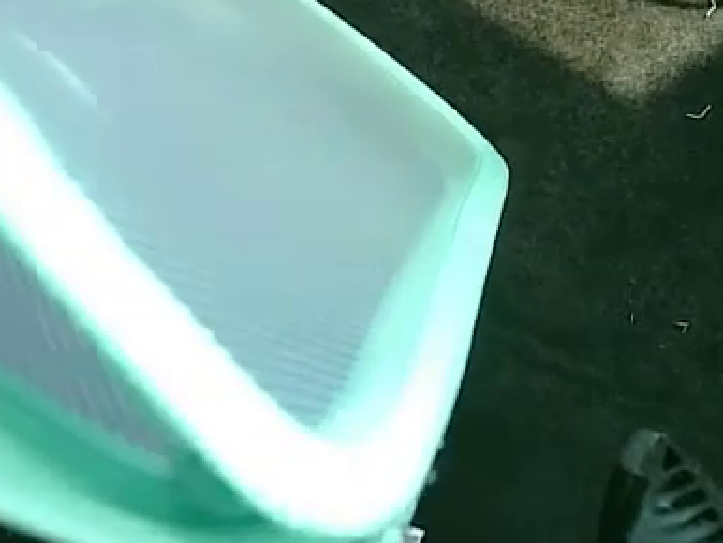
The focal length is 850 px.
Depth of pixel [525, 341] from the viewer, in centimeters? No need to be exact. 29 cm
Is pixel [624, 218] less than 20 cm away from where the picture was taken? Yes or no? No
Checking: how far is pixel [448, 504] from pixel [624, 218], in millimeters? 114 mm
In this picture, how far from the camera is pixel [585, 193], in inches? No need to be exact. 12 in
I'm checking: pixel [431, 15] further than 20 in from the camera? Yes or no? No
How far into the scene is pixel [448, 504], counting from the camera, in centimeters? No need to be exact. 27 cm
